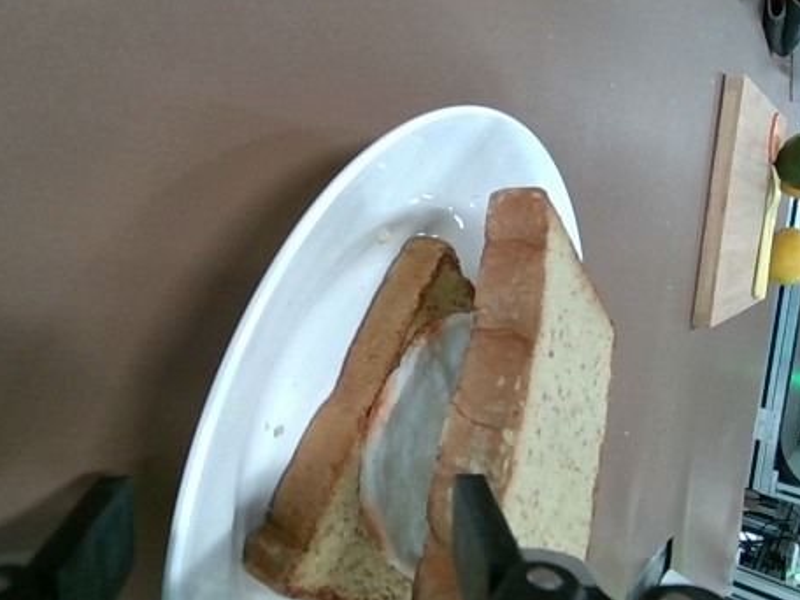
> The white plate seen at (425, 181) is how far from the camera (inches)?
7.9 inches.
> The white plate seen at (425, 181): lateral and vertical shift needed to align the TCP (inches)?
Right 1.4 inches, up 3.0 inches.
